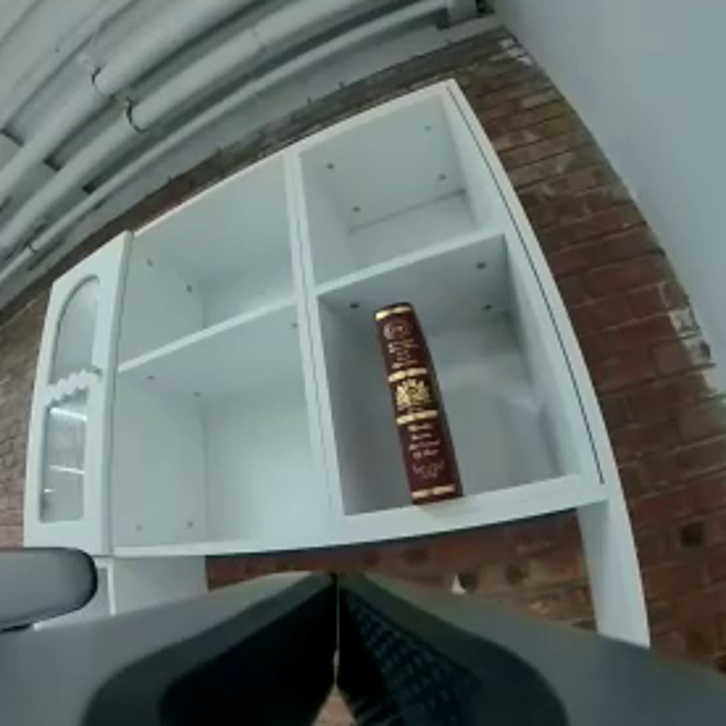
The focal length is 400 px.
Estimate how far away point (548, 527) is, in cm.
60.1
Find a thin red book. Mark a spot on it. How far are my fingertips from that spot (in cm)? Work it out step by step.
Where the fingertips would meet: at (325, 569), depth ≈ 10.7 cm
Thin red book: at (416, 403), depth ≈ 41.0 cm
Ahead = object depth − fingertip depth = 41.0 − 10.7 = 30.3 cm
Right of the fingertips ≈ 7.7 cm
Down from the fingertips ≈ -3.1 cm
Straight-line distance = √(ahead² + right² + down²) = √(30.3² + 7.7² + (-3.1)²) = 31.4 cm
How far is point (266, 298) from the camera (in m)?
0.876
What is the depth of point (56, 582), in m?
0.116
